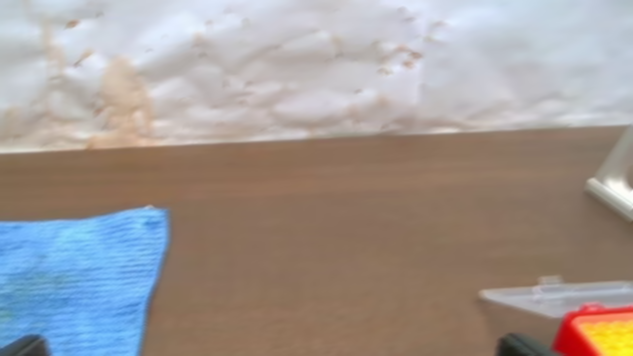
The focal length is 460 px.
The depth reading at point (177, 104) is 0.584 metres.
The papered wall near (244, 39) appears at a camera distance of 0.568 metres.
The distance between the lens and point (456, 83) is 0.645 metres.
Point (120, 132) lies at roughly 0.584 metres from the camera.
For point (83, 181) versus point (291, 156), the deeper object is point (291, 156).
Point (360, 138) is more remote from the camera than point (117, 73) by 0.086 metres.
